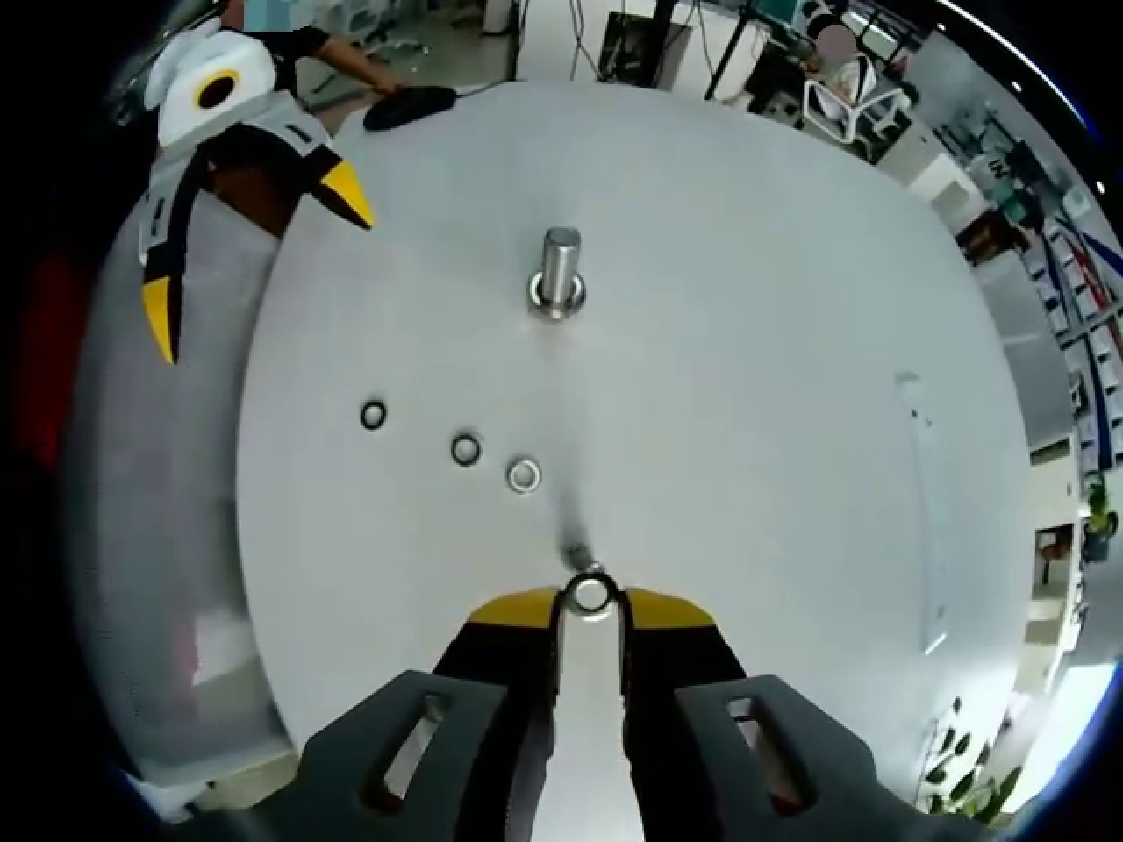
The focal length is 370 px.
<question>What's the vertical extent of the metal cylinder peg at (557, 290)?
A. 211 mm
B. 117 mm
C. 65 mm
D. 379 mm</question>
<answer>C. 65 mm</answer>
